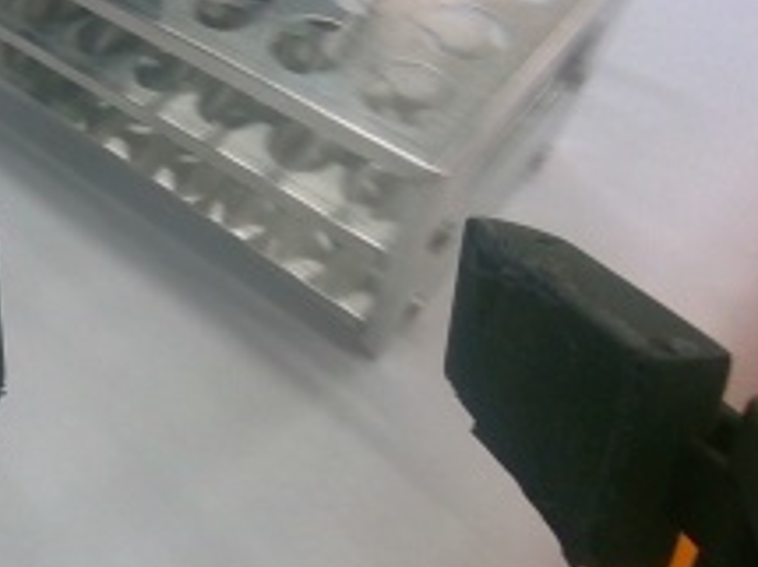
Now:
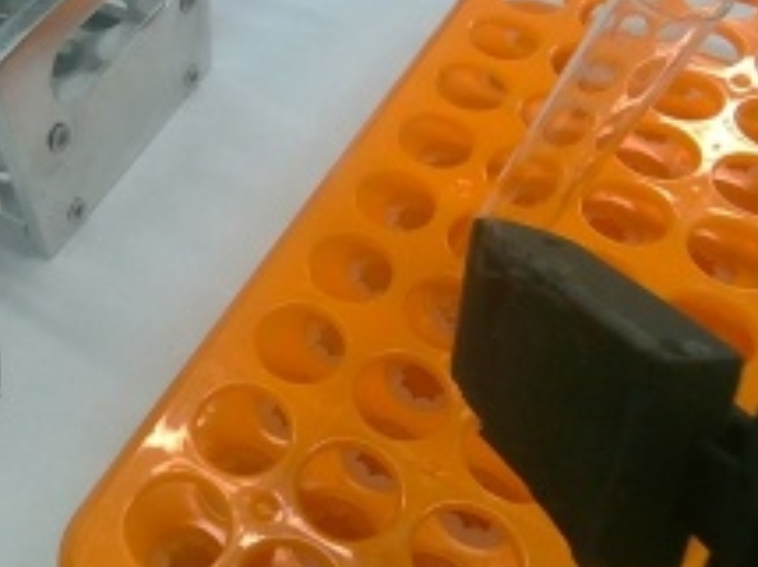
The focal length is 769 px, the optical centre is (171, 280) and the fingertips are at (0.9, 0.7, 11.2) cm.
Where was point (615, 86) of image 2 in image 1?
out of view
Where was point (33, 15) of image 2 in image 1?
[486, 107]
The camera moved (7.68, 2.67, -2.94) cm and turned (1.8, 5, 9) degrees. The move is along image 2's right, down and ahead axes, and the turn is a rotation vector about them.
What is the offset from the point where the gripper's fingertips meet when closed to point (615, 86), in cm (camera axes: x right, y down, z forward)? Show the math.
Same point in image 1: out of view, so can't triangulate
Estimated depth: about 12.5 cm
Right of the camera = (x - centre x) * depth / focal length = (615 - 171) * 12.5 / 769 = 7.2 cm
Down from the camera = (y - centre y) * depth / focal length = (86 - 280) * 12.5 / 769 = -3.2 cm
Offset = (right, down, depth) - fingertips = (7.2, -3.2, 12.5) - (0.9, 0.7, 11.2) = (6.3, -3.9, 1.3) cm
Between the fingers? no
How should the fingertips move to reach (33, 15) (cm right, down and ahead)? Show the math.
Same point in image 1: (486, 107)
Lens distortion: small
Without the rotation = (486, 107) rotated by (-1.8, -5, -9) degrees = (381, 97)
Parallax in x = 381 - 33 = 348 px
Pixels from centre = 381 - 171 = 210 px
Depth = (focal length * move right - pixels from centre * move ahead) / parallax = (769 * 7.68 - 210 * (-2.94)) / 348 = (5905.92 - (-617.4)) / 348 = 6523.32 / 348 = 18.7 cm
Right of the camera = (x - centre x) * depth / focal length = (33 - 171) * 18.7 / 769 = -3.4 cm
Down from the camera = (y - centre y) * depth / focal length = (15 - 280) * 18.7 / 769 = -6.4 cm
Offset = (right, down, depth) - fingertips = (-3.4, -6.4, 18.7) - (0.9, 0.7, 11.2) = (-4.3, -7.1, 7.5) cm
Between the fingers? no
